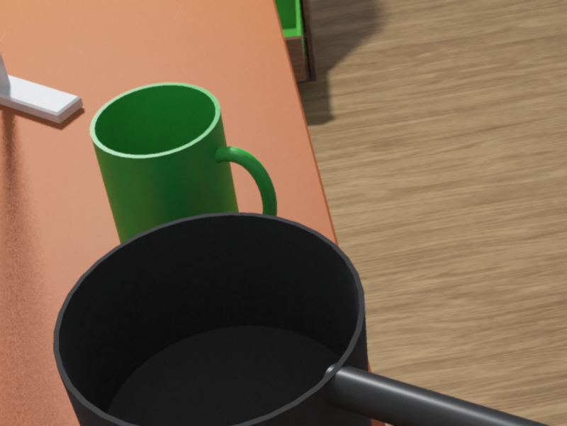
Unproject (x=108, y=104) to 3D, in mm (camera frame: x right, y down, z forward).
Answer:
(-118, -72, 728)

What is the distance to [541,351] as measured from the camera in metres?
1.865

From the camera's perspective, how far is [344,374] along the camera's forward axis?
541 mm

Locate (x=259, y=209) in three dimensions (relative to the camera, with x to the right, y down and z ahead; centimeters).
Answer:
(-1.8, -0.2, 80.5)

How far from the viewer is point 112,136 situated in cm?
73.9

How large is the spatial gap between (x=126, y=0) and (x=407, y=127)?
1.403 meters

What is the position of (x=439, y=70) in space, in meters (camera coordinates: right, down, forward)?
(0.373, -0.339, 2.589)

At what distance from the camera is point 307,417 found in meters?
0.542

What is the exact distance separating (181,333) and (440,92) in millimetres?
1900

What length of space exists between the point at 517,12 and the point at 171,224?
226.8 cm

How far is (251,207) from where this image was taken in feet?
2.651

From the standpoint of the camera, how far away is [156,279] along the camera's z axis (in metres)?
0.667

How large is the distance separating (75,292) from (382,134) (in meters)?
1.844

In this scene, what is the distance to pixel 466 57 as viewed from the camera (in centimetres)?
262.2

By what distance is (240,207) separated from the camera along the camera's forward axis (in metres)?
0.809

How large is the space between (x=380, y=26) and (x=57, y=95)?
76.01 inches

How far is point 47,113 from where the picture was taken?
0.926 meters

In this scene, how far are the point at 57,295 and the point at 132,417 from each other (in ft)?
0.447
